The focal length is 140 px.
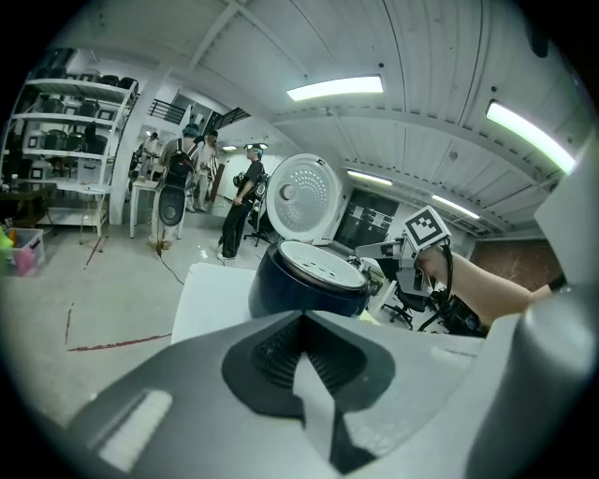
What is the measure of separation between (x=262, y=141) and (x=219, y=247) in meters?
3.83

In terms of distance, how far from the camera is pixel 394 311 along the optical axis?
7.374 feet

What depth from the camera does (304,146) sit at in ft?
11.63

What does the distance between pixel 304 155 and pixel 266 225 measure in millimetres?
2879

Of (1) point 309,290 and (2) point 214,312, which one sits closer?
(1) point 309,290

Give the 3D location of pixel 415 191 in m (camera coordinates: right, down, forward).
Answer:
(3.147, -1.397, 3.191)

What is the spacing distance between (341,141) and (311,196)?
3.26 meters

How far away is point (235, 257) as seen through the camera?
82.66 inches

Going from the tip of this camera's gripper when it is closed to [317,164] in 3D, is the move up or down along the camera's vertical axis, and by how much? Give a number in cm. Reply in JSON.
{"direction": "up", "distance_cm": 28.8}

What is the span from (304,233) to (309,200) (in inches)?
4.20

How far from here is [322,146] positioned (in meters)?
3.32

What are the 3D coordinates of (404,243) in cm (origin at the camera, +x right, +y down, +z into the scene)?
(18.6, 0.4, 22.3)

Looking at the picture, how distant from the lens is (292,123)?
2.63 metres

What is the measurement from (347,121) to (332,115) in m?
0.42

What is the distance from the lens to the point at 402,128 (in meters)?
1.53

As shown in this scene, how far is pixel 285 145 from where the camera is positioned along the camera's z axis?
3.89m

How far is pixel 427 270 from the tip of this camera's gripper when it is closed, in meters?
0.24

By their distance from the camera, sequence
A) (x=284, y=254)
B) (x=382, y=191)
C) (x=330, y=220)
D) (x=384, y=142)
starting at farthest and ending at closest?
(x=382, y=191)
(x=384, y=142)
(x=330, y=220)
(x=284, y=254)

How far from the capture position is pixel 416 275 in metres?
0.22

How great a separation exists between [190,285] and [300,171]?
47.0cm

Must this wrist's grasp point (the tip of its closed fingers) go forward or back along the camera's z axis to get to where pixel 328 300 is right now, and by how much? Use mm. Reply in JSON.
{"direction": "forward", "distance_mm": 115}

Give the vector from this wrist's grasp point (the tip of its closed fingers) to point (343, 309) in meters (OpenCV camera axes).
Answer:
(0.066, 0.067, 0.123)

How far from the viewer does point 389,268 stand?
26.7 cm

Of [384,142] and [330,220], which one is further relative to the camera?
[384,142]

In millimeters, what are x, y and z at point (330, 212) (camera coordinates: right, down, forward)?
(106, -104, 501)

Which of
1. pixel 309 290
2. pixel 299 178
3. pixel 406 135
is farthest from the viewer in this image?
pixel 406 135
